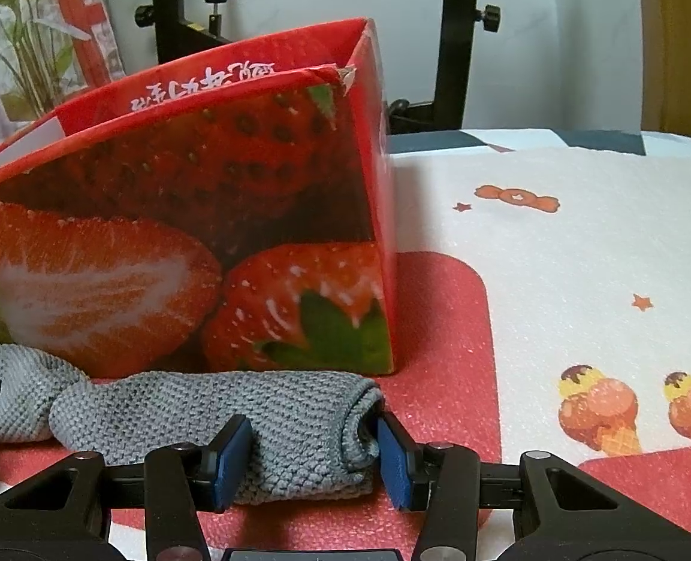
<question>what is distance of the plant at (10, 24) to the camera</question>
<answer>approx. 46.8 centimeters</answer>
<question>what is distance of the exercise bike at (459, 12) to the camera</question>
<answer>approx. 68.0 centimeters</answer>
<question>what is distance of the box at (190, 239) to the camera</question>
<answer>approx. 15.3 centimeters</answer>
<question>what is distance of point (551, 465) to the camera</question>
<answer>approx. 8.7 centimeters</answer>
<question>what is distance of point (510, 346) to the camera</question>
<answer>approx. 19.0 centimeters</answer>
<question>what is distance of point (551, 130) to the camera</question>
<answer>approx. 41.1 centimeters</answer>
